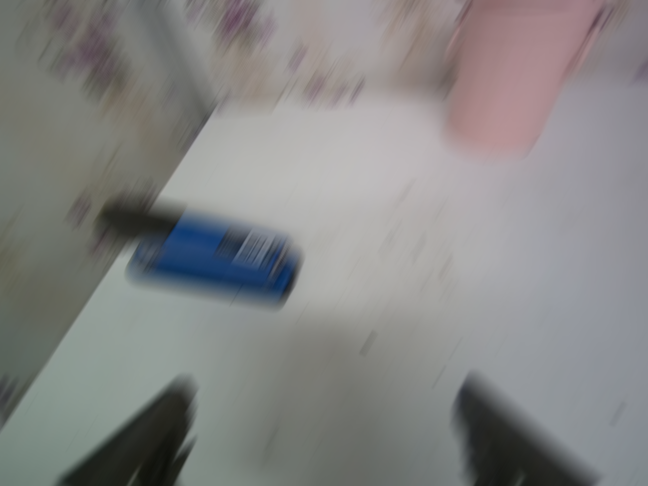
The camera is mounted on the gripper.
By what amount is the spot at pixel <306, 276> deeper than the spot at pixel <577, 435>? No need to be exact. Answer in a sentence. In this image, the spot at pixel <306, 276> is behind the spot at pixel <577, 435> by roughly 8 cm.
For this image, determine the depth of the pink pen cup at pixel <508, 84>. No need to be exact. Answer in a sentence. The depth of the pink pen cup at pixel <508, 84> is 22 cm.
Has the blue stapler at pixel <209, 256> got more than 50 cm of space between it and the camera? No
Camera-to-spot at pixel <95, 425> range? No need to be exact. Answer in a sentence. The depth at the spot at pixel <95, 425> is 18 cm.
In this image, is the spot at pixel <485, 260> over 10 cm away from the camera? Yes
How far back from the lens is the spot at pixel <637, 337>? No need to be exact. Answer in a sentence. The estimated depth of the spot at pixel <637, 337> from the camera is 16 cm.
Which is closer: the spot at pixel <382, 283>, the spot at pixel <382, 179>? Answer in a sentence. Measured from the camera, the closer of the spot at pixel <382, 283> and the spot at pixel <382, 179> is the spot at pixel <382, 283>.
